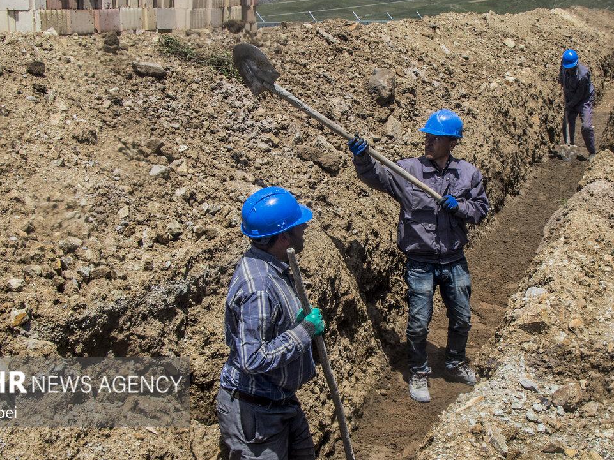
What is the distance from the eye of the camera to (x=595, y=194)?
611 cm

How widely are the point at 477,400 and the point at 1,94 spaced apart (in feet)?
14.4

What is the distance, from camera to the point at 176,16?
6644mm

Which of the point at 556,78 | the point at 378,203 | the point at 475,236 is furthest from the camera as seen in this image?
the point at 556,78

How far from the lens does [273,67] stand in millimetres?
5085

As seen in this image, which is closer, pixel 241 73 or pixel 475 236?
pixel 241 73

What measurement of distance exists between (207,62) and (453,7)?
13506 millimetres

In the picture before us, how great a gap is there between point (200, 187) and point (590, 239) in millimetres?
3609

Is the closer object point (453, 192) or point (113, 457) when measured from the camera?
point (113, 457)

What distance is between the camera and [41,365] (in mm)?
3120

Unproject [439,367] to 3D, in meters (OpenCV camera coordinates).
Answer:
(1.22, 1.26, 5.09)

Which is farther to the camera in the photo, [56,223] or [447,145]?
[447,145]

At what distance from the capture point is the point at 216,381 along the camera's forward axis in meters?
3.74

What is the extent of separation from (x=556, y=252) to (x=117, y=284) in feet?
12.8

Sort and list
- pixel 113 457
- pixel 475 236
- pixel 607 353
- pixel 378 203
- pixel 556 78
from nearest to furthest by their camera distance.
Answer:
pixel 113 457 → pixel 607 353 → pixel 378 203 → pixel 475 236 → pixel 556 78

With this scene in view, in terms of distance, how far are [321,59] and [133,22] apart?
234 centimetres

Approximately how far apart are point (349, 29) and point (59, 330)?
6521 millimetres

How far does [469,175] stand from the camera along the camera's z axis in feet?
15.3

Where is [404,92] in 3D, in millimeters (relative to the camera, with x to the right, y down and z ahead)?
(1316, -1856, 7499)

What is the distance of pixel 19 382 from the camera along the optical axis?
9.87 ft

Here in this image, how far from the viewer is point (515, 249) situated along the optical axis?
7.14 m

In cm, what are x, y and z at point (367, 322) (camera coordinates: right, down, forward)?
(55, 85, 508)

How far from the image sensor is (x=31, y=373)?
10.1ft
